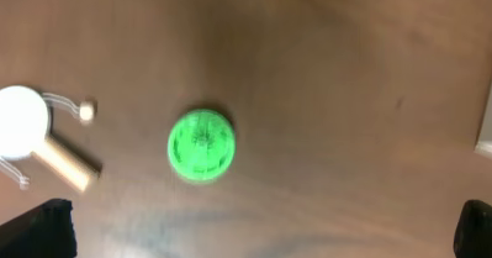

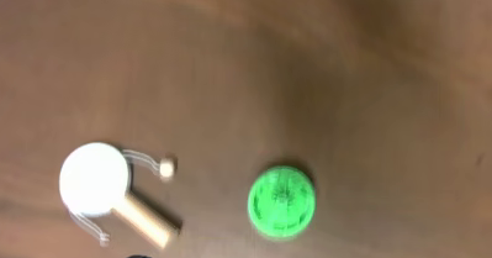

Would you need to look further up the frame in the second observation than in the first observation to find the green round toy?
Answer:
No.
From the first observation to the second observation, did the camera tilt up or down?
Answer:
Up.
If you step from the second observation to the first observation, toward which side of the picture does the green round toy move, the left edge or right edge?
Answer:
Left edge.
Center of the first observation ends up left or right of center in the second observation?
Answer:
Right.
